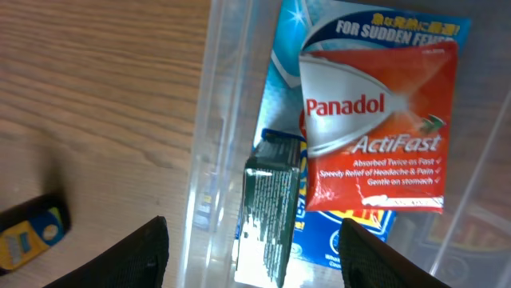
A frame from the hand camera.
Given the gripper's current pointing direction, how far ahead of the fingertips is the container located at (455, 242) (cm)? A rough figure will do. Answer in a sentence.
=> The along-axis distance from the fingertips to the container located at (455, 242) works out to 8 centimeters.
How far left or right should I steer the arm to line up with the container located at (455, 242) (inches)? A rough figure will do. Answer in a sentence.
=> The left/right displacement of the container located at (455, 242) relative to the tool tip is 6 inches right.
